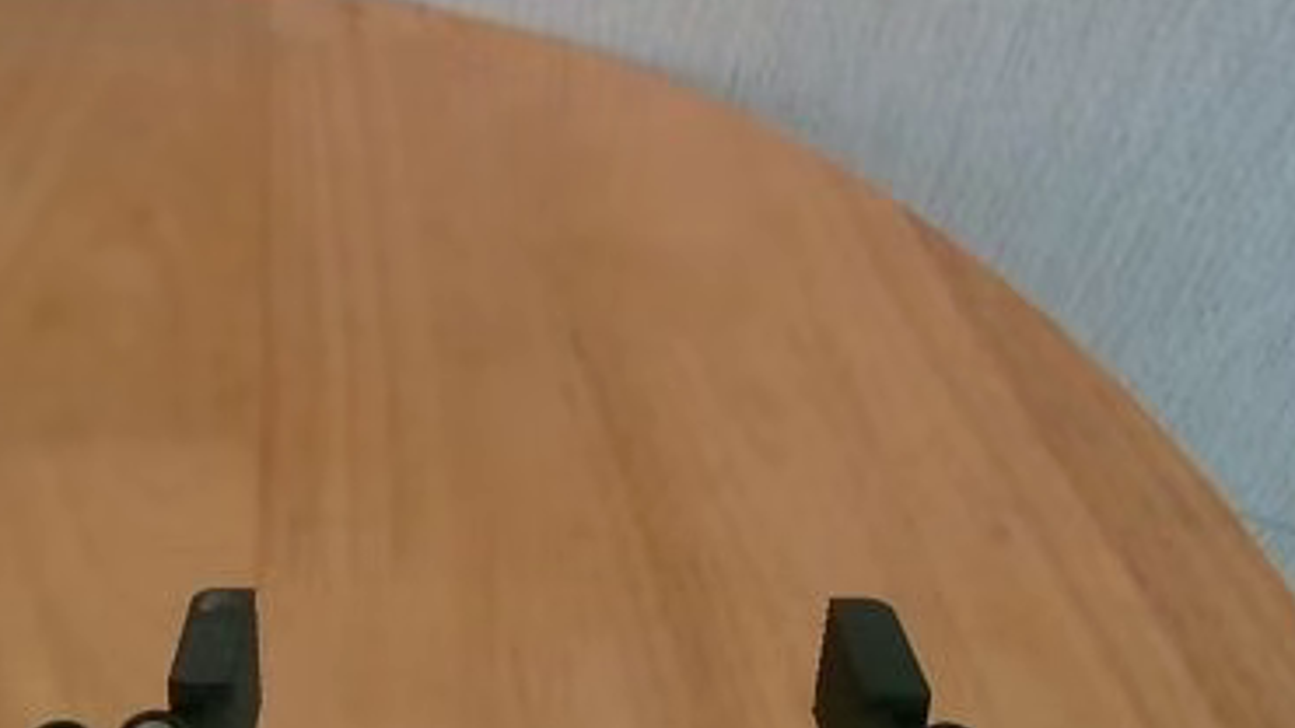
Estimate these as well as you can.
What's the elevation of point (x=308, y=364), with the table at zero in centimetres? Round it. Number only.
0
